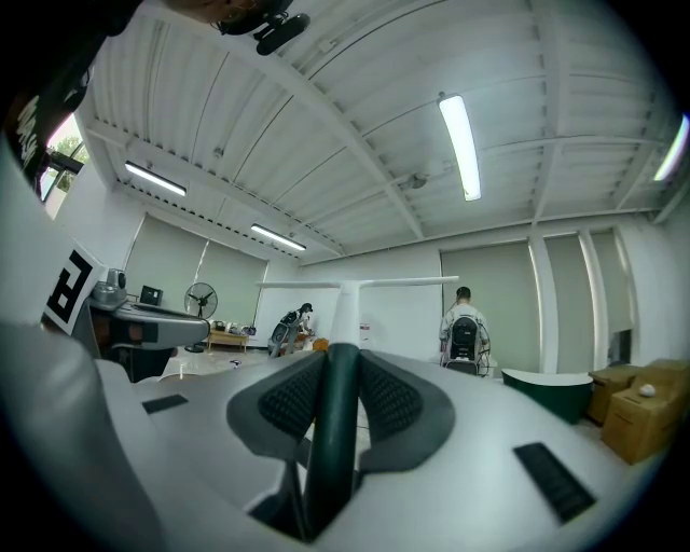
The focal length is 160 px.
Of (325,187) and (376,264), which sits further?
(376,264)

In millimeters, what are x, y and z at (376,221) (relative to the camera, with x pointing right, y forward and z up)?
(521, 2700, 887)

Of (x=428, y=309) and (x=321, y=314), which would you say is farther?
(x=321, y=314)

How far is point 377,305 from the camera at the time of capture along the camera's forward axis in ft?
10.033

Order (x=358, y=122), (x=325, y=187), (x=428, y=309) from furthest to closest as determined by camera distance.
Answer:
(x=428, y=309) → (x=325, y=187) → (x=358, y=122)

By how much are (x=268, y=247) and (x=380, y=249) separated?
314.1cm

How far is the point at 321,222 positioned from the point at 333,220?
0.821ft

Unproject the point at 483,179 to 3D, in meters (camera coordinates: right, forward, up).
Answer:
(1.635, 1.433, 1.117)

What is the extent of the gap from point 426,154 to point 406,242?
5.370 feet

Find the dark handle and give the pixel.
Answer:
[331, 421]

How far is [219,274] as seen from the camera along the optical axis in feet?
11.224

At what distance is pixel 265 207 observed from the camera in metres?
2.416

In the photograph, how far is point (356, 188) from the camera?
6.623 feet

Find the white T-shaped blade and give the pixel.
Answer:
(356, 286)

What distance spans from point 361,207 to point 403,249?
4.080 feet

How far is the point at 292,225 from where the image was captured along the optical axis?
2.824m

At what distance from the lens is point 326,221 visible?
288.7cm

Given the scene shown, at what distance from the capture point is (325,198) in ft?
7.505

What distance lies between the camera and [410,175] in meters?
1.368
